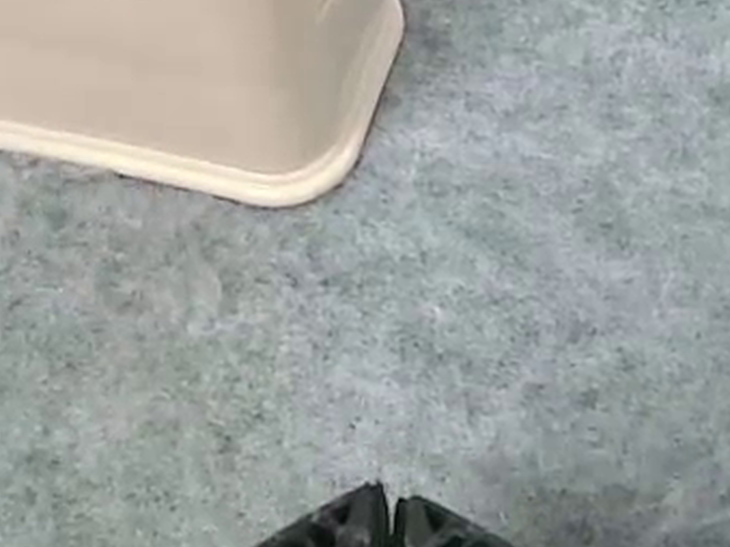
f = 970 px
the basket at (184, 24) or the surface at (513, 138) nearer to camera The basket at (184, 24) is closest.
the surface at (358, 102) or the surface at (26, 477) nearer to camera The surface at (26, 477) is closest.
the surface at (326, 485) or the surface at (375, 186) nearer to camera The surface at (326, 485) is closest.
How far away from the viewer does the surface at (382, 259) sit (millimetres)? Approximately 202 mm.
